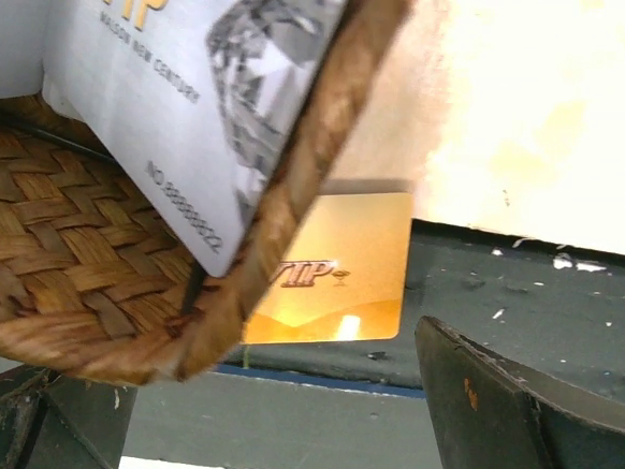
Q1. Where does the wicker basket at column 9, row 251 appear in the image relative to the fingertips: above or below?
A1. above

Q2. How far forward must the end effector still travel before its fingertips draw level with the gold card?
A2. 6 mm

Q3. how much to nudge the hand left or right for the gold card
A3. 18 mm right

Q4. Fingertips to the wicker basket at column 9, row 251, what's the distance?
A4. 83 mm

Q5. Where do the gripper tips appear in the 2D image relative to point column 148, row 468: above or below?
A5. above

